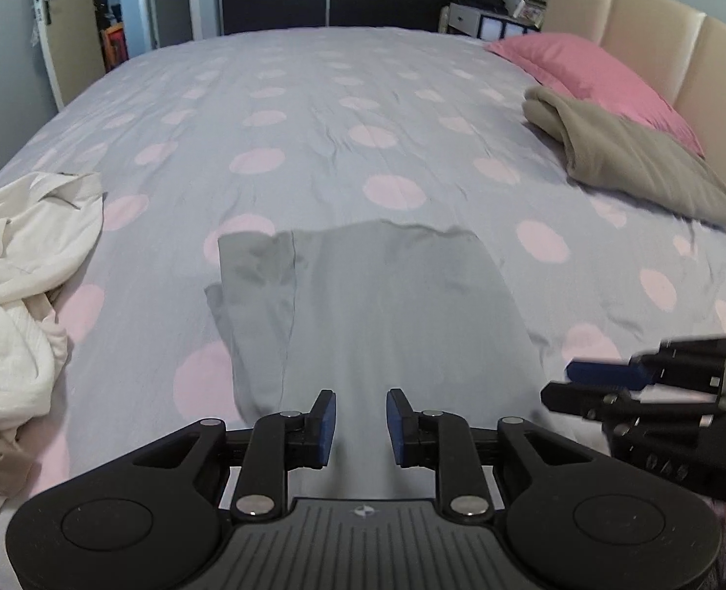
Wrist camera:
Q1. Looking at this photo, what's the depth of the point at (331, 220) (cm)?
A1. approx. 36.2 cm

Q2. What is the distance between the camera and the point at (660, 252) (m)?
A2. approx. 0.381 m

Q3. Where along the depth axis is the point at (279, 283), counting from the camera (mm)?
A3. approx. 284 mm

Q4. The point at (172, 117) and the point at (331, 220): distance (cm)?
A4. approx. 43.9 cm

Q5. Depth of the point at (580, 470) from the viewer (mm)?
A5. approx. 61 mm

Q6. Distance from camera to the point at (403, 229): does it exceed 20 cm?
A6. yes

